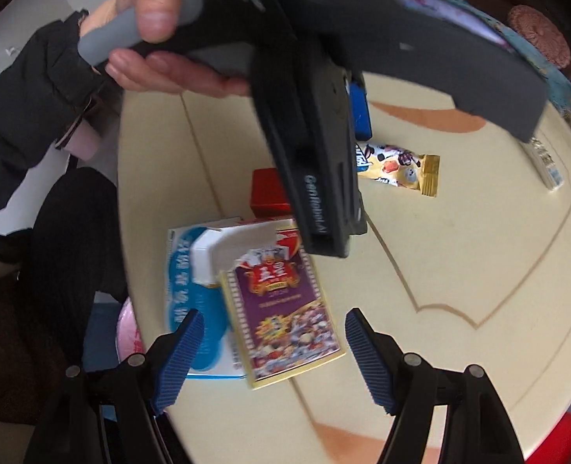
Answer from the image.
camera to the spot at 294,147 distance pls
Answer in centimetres. Just the number.

6.8

Is the spot at 129,343 at less than 90 centimeters from the camera? Return a boolean.

true

Tell me: the spot at 106,179 or the spot at 208,144, which is nearer the camera?

spot at 208,144

For this image, is the camera closer to the spot at 323,415 or not, when compared with the spot at 120,173? Return a boolean.

true

Between the spot at 129,343 and the spot at 106,179, how far is it (centimetres)? Just the number.

36.3

Where along the depth axis is the spot at 171,120, counting from the camera (centimetres)? Just the number.

26.6

